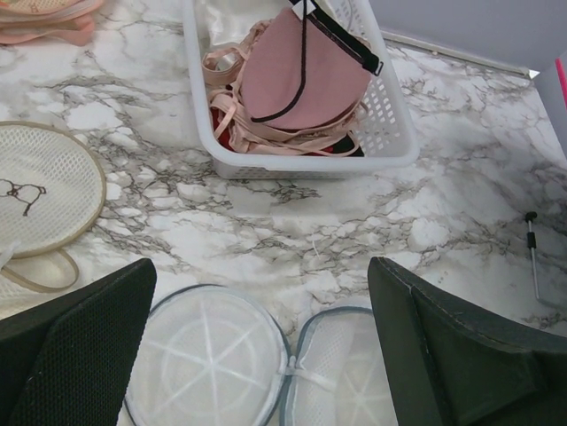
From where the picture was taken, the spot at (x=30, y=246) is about 353 millimetres away.
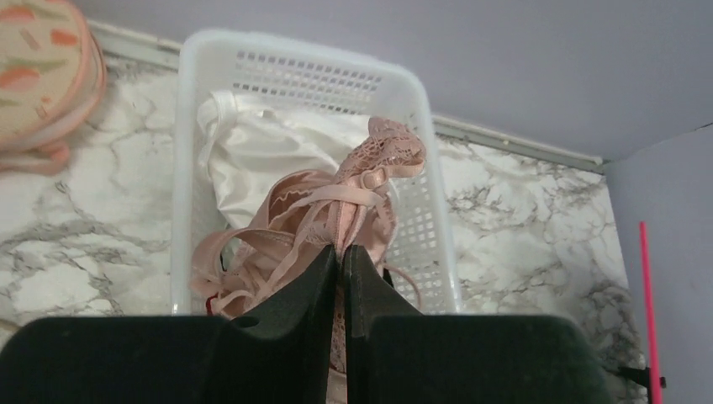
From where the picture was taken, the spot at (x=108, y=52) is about 394 millimetres away.
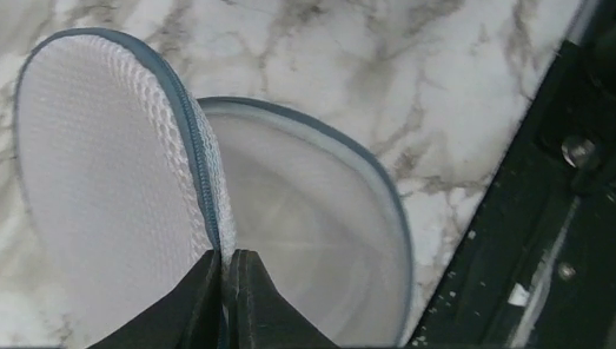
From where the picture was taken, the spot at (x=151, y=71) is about 148 millimetres away.
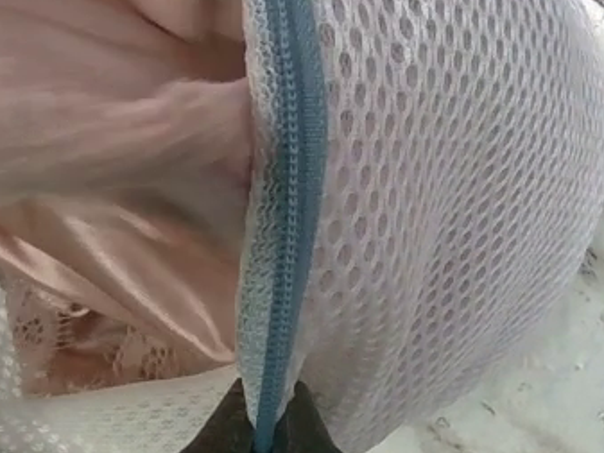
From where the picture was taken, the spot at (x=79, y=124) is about 106 millimetres away.
